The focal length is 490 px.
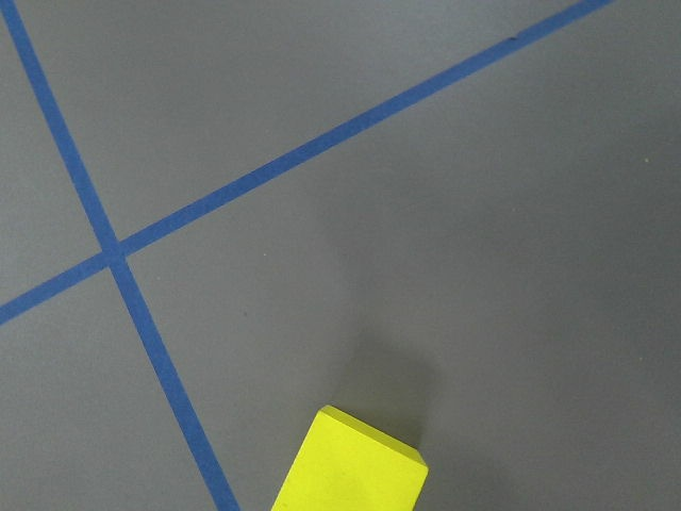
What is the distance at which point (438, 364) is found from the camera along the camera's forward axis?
0.849ft

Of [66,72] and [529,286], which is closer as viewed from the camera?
[529,286]

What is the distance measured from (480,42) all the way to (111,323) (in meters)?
0.272

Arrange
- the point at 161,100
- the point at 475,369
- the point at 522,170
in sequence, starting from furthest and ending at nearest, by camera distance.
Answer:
the point at 161,100 → the point at 522,170 → the point at 475,369

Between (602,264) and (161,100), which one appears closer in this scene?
(602,264)

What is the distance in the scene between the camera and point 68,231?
0.288 metres

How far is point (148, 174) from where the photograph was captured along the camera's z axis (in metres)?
0.293

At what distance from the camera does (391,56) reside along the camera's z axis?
0.991 ft

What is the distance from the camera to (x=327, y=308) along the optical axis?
0.269m

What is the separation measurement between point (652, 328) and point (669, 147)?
0.343ft

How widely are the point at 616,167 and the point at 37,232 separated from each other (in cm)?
33.5

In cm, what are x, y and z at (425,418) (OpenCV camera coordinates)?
(4.3, 8.3, 25.3)

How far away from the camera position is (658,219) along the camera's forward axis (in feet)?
0.884

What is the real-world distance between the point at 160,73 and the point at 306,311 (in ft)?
0.579

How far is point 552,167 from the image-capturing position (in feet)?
0.917

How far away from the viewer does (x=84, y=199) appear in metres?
0.292

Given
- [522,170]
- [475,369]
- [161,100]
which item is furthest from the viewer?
[161,100]

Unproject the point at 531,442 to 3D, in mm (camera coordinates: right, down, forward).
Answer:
(96, 93, 247)

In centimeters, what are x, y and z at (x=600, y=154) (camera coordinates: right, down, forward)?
(14.8, -5.8, 28.0)

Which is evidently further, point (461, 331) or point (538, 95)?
point (538, 95)

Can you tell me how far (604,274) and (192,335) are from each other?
8.87 inches

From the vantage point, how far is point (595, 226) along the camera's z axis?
0.888 ft

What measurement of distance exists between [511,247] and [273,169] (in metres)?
0.141
